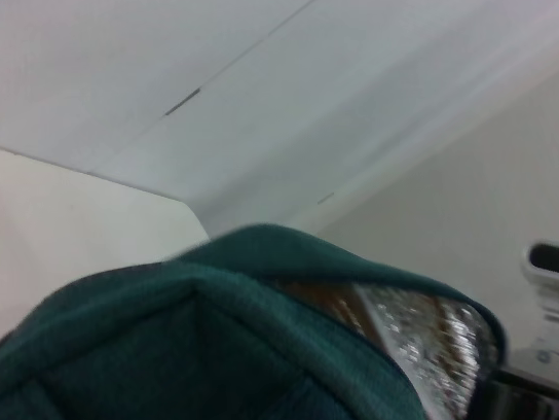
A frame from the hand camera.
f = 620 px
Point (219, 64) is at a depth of 23 in.
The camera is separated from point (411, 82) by 39 in.
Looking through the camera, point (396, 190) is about 65 in away.
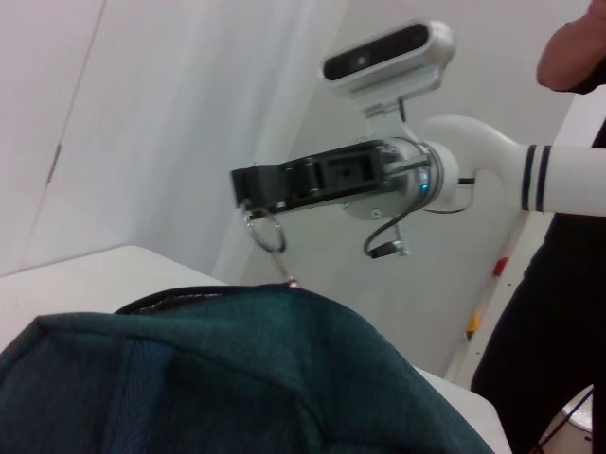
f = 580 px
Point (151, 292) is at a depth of 28 in.
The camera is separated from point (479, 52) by 63 in.
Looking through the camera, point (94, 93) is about 24 in away.
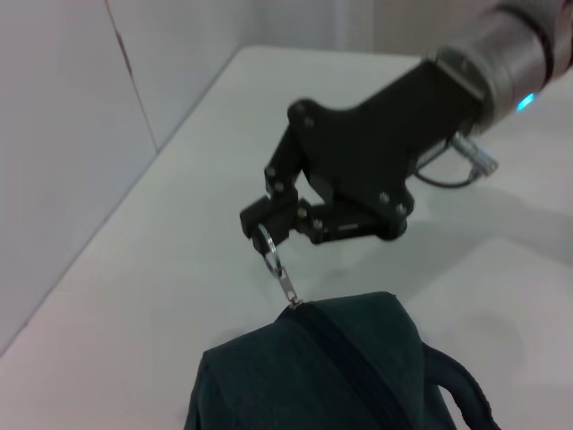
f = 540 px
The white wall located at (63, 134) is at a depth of 19 in.
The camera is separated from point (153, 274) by 20 in.
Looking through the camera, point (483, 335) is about 17 in away.
